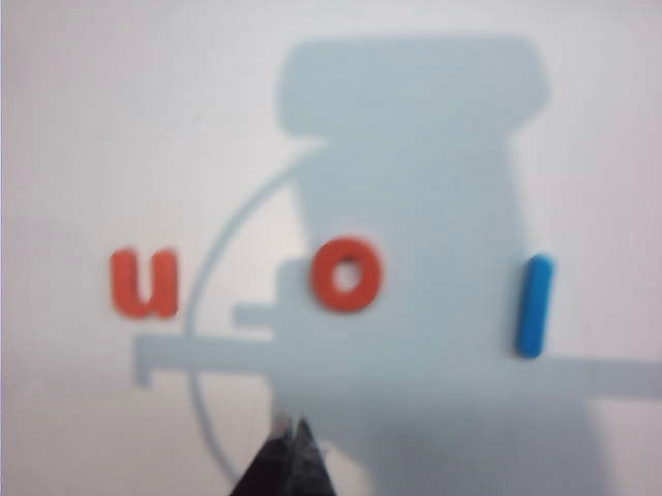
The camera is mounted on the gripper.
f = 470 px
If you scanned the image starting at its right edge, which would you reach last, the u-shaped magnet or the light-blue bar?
the u-shaped magnet
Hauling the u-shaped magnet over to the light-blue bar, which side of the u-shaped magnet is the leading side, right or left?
right
